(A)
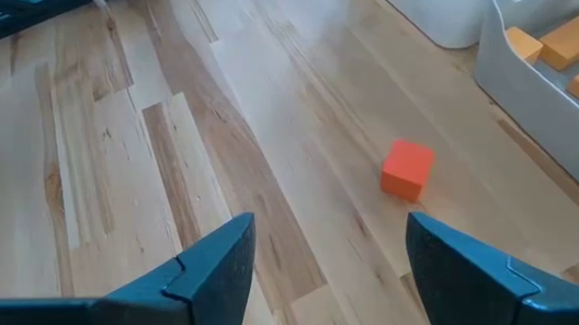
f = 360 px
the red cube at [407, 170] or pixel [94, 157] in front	The red cube at [407, 170]
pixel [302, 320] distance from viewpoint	233 mm
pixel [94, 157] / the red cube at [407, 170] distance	279 mm
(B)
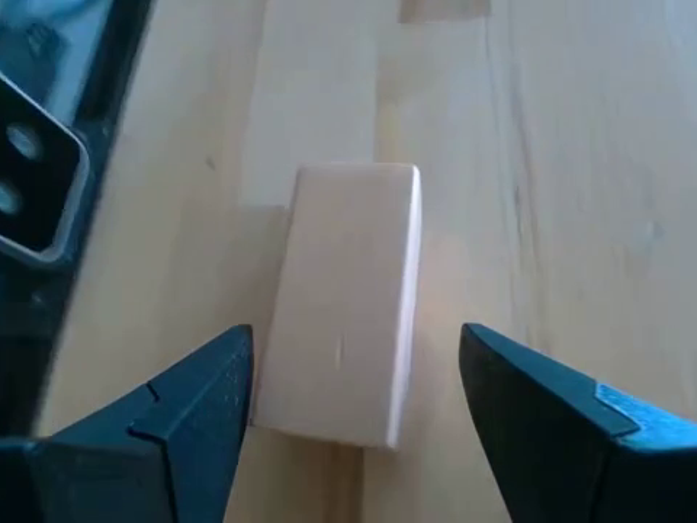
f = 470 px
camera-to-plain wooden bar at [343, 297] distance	99 mm
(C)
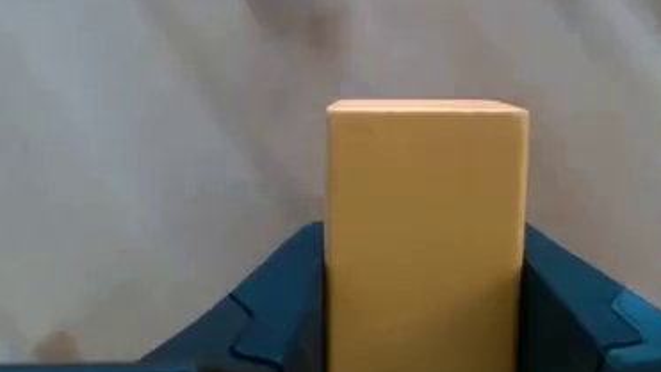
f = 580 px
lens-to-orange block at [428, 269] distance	85 mm
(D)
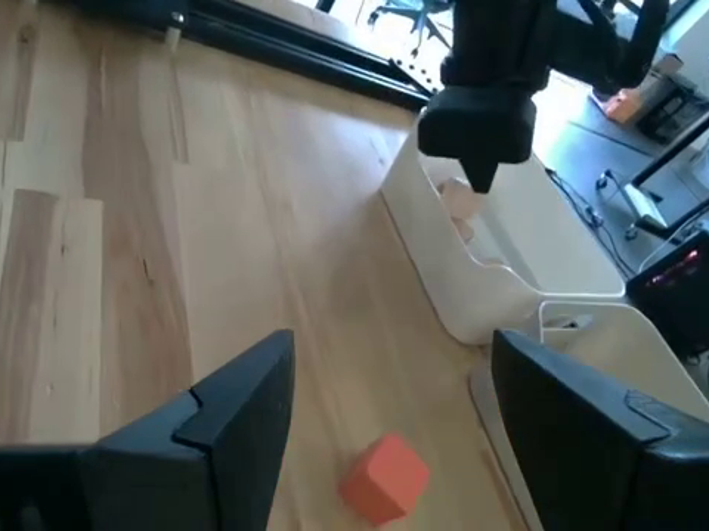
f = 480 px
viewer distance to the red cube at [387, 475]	236 mm
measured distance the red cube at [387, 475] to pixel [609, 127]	5289 mm
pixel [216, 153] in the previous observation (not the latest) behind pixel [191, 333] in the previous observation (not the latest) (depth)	76 mm
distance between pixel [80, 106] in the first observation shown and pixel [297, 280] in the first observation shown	291 mm
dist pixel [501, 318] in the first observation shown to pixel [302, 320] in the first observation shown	189 mm
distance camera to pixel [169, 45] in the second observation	178 mm
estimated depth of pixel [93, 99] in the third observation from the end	173 mm
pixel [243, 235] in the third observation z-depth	143 mm
